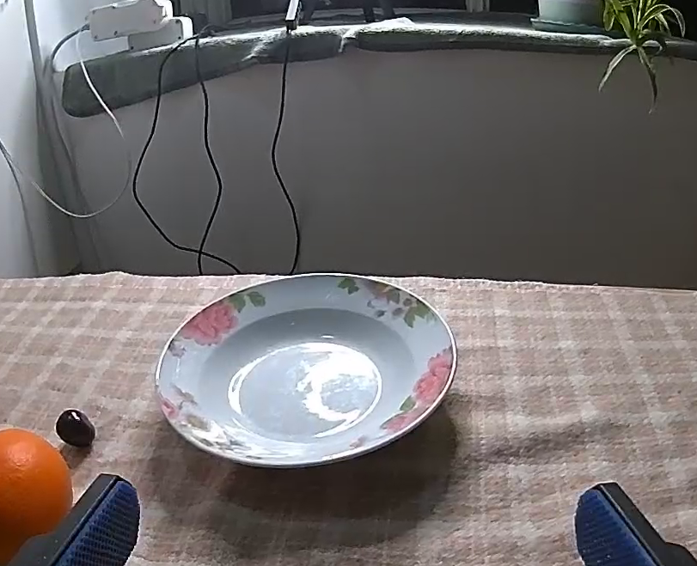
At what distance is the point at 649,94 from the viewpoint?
23.03 inches

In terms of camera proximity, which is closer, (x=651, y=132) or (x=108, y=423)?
(x=108, y=423)

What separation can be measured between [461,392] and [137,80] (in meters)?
0.600

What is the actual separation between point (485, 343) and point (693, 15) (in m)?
1.386

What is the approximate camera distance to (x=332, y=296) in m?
0.377

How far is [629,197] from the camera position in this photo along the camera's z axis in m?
0.658

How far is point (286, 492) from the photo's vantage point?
0.842ft

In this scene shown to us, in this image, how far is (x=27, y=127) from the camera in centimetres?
66.2

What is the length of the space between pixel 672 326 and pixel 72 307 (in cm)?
51.3

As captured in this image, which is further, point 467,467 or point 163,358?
point 163,358

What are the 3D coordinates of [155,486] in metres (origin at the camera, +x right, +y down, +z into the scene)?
(-0.108, 0.111, 0.265)

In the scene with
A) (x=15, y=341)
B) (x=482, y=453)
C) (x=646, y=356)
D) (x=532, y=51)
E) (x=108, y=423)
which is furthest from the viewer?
(x=532, y=51)

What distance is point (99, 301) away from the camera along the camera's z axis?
0.442m

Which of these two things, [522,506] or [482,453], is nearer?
[522,506]

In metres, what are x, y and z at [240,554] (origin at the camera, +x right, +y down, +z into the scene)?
(-0.052, 0.127, 0.223)

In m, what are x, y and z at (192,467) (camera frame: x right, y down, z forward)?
(-0.088, 0.103, 0.277)

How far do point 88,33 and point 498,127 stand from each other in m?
0.617

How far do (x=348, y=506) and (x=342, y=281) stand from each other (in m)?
0.174

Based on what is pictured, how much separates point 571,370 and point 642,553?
27.6 cm

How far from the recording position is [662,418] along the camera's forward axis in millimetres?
282

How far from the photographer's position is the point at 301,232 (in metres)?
0.746

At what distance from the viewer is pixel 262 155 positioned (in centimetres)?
68.6

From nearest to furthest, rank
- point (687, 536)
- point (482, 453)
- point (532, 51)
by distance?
point (687, 536) → point (482, 453) → point (532, 51)
